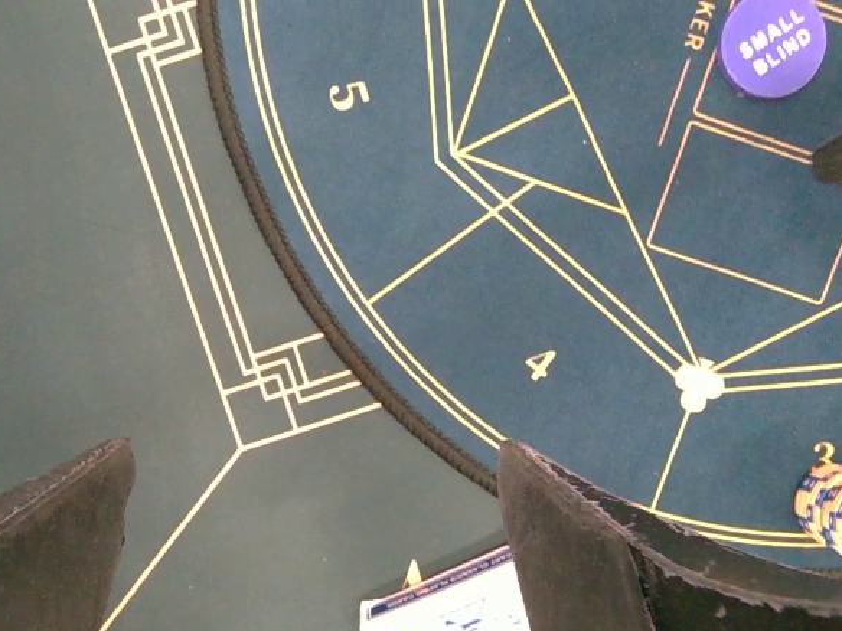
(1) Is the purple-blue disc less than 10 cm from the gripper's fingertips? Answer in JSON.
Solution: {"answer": false}
